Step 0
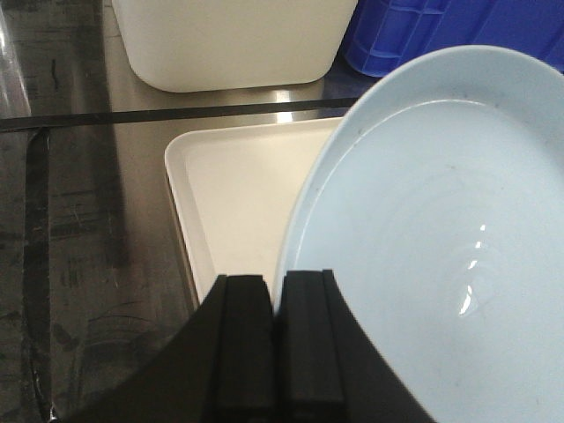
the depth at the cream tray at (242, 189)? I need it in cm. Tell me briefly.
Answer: It's roughly 38.2 cm from the lens.
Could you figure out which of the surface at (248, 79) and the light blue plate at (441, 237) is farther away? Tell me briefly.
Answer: My answer is the surface at (248, 79).
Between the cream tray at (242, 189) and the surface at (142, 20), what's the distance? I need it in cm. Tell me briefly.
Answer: Straight line: 16.9 cm.
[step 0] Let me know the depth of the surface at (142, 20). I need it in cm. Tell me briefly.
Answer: About 37.5 cm.
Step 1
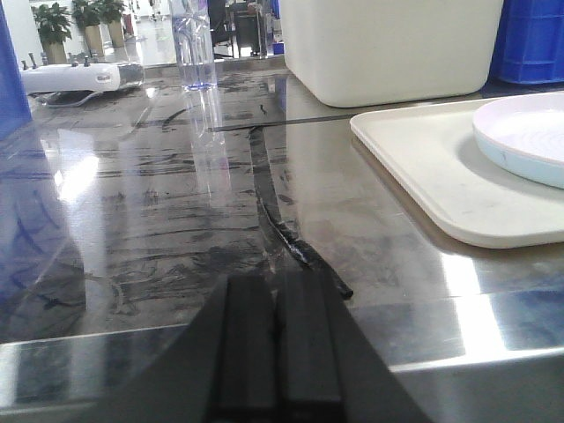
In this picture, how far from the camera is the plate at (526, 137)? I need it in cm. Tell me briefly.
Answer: 37.9 cm from the camera.
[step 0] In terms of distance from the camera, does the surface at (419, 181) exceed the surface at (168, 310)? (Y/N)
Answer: N.
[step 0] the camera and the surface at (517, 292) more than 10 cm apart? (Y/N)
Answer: Y.
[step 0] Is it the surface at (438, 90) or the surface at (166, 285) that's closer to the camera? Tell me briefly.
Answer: The surface at (438, 90) is in front.
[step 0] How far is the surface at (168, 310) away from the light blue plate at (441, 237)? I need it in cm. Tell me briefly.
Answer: It's about 20.4 cm.
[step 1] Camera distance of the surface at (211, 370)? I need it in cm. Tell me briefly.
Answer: Depth: 7.4 cm.
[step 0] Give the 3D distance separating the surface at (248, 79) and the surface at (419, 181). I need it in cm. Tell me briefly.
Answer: 32.0 cm
